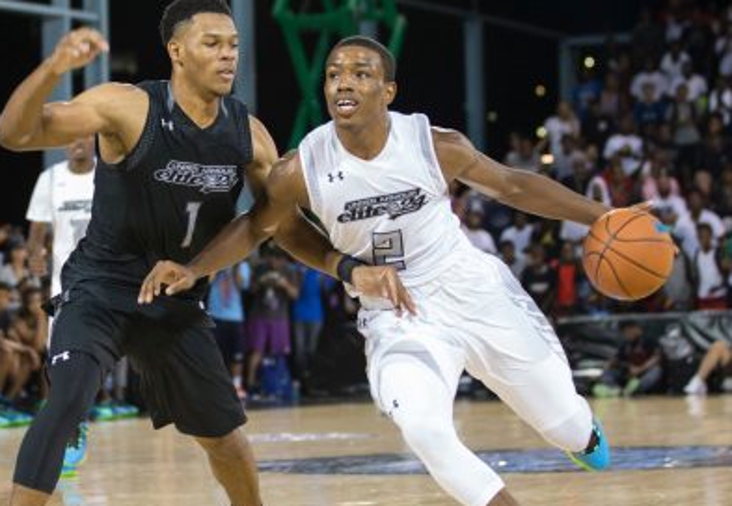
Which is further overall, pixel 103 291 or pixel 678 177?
pixel 678 177

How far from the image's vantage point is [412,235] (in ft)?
21.3

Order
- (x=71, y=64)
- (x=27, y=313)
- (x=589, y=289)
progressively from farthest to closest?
(x=589, y=289) > (x=27, y=313) > (x=71, y=64)

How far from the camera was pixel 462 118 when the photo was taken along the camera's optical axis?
98.1 feet

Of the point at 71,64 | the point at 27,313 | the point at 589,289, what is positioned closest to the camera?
the point at 71,64

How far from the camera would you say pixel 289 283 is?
22129 mm

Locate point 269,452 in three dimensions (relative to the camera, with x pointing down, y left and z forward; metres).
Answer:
(1.40, 0.67, 13.03)

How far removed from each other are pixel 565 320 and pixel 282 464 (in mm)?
10054

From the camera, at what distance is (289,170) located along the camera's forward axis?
256 inches

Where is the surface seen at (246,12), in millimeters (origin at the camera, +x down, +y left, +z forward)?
(-3071, 1518, 23879)

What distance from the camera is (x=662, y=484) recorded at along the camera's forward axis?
31.5 feet

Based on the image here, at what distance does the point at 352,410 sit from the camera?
765 inches

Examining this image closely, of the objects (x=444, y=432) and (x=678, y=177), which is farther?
(x=678, y=177)

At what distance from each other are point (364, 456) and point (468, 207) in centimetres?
1105

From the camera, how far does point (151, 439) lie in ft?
49.0

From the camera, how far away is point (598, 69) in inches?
1178

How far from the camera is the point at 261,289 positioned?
72.0ft

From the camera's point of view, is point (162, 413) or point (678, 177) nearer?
point (162, 413)

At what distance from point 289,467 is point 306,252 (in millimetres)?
5124

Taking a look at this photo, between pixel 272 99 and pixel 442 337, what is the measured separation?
2170 centimetres

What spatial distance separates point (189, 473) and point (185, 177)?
5214mm

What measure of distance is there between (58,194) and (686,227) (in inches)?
465

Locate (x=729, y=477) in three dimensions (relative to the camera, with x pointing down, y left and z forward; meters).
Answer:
(1.19, -1.92, 9.91)
